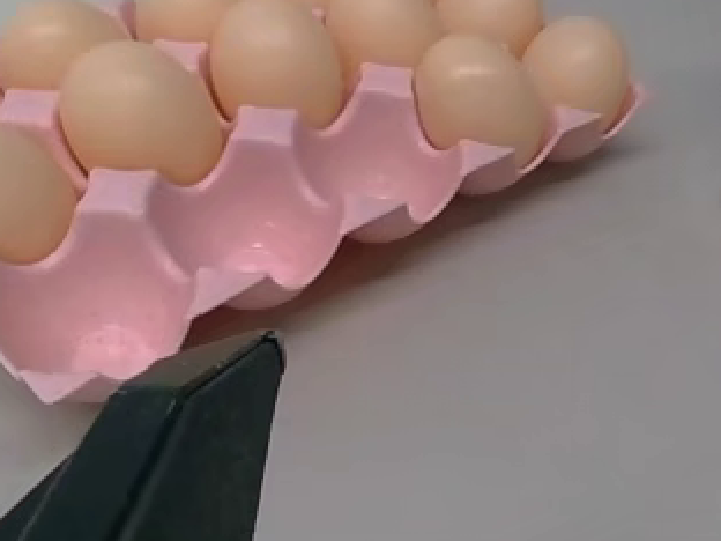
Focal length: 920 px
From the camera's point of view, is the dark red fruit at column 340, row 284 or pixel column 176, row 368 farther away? I can't see the dark red fruit here.
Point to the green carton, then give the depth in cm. I don't see the green carton anywhere in the frame.
